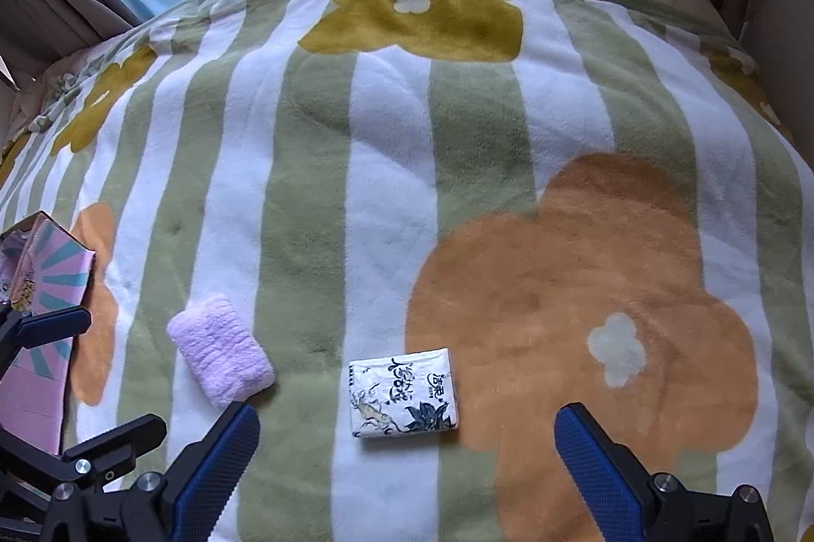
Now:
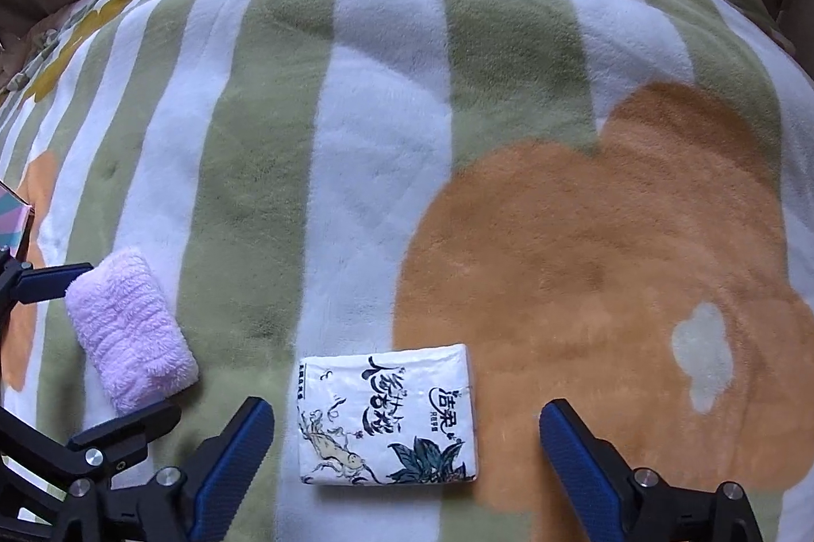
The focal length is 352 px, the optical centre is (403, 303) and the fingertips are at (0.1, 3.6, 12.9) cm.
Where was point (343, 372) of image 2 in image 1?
[377, 368]
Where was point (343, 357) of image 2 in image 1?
[376, 359]
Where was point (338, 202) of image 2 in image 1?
[365, 263]
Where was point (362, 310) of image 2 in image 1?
[385, 331]
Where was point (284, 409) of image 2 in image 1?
[337, 395]
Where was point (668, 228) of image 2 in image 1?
[588, 264]
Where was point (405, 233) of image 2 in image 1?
[410, 282]
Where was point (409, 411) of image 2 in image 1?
[416, 387]
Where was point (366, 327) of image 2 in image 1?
[388, 342]
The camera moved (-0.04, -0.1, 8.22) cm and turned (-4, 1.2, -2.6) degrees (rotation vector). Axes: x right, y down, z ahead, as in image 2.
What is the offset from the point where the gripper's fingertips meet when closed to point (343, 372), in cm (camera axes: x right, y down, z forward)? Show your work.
Match in image 1: (377, 368)
Lens distortion: small
Corrected for the turn = (377, 368) rotated by (4, -1.2, 2.6) degrees = (368, 342)
Disparity in y = 342 - 372 = -30 px
Pixels from centre = 342 - 303 = 39 px
Depth = (focal length * move down - pixels from centre * move ahead) / disparity = (352 * (-0.1) - 39 * 8.22) / (-30) = (-35.2 - 320.58) / (-30) = -355.78 / (-30) = 11.9 cm
Right of the camera = (x - centre x) * depth / focal length = (343 - 403) * 11.9 / 352 = -2.0 cm
Down from the camera = (y - centre y) * depth / focal length = (372 - 303) * 11.9 / 352 = 2.3 cm
From the fingertips = (right, down, depth) - fingertips = (-2.0, 2.3, 11.9) - (0.1, 3.6, 12.9) = (-2.1, -1.3, -1.0) cm
If I closed now, would that point be between the fingertips? maybe
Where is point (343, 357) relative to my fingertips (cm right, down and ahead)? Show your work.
Match in image 1: (376, 359)
Lens distortion: small
Corrected for the turn = (376, 359) rotated by (4, -1.2, 2.6) degrees = (367, 333)
Disparity in x = 367 - 343 = 24 px
Pixels from centre = 367 - 403 = -36 px
Depth = (focal length * move right - pixels from centre * move ahead) / disparity = (352 * (-0.04) - (-36) * 8.22) / 24 = (-14.08 - (-295.92)) / 24 = 281.84 / 24 = 11.7 cm
Right of the camera = (x - centre x) * depth / focal length = (343 - 403) * 11.7 / 352 = -2.0 cm
Down from the camera = (y - centre y) * depth / focal length = (357 - 303) * 11.7 / 352 = 1.8 cm
From the fingertips = (right, down, depth) - fingertips = (-2.0, 1.8, 11.7) - (0.1, 3.6, 12.9) = (-2.1, -1.8, -1.2) cm
If I closed now, would that point be between the fingertips? no
